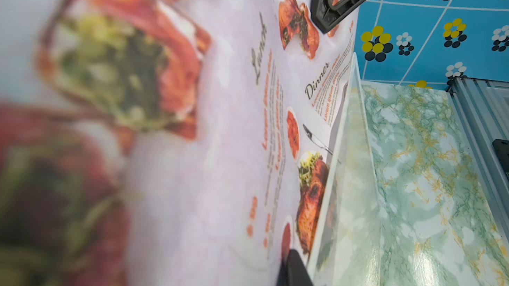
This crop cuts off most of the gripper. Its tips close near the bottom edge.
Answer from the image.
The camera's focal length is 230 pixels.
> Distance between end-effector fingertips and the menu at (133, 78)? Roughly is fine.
3 in
